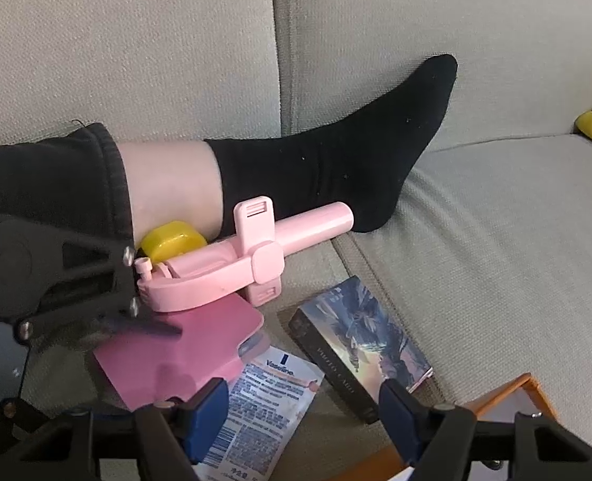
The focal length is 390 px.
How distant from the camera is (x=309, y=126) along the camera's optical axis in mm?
344

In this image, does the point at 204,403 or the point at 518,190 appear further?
the point at 518,190

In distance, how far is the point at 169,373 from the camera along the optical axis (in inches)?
7.76

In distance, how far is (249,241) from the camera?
0.236 meters

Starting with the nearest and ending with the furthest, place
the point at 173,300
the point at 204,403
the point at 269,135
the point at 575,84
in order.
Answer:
the point at 204,403, the point at 173,300, the point at 269,135, the point at 575,84

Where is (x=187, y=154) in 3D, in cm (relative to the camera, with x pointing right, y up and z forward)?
(-7.7, 6.2, 26.7)

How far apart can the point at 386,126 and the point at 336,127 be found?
4.5 centimetres

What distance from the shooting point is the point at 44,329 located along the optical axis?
12.8 cm

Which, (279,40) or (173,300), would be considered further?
(279,40)

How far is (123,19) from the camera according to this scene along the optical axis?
9.11 inches

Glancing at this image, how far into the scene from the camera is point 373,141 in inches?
13.00

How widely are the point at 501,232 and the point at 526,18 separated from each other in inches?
11.02

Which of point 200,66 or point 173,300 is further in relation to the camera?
point 200,66

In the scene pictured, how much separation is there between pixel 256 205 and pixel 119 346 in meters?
0.119

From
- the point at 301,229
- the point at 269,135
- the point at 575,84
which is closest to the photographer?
the point at 301,229

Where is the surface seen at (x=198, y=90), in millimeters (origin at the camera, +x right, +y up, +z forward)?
(-76, 119, 285)

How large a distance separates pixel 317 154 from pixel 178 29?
0.496ft

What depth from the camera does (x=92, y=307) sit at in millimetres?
144

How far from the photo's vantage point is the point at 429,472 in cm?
5.9

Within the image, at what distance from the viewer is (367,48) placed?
0.319 metres

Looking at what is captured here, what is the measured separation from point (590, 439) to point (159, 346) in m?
0.321

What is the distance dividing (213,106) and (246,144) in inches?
1.69

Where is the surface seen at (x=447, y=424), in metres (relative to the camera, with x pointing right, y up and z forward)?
(0.036, -0.043, 0.080)
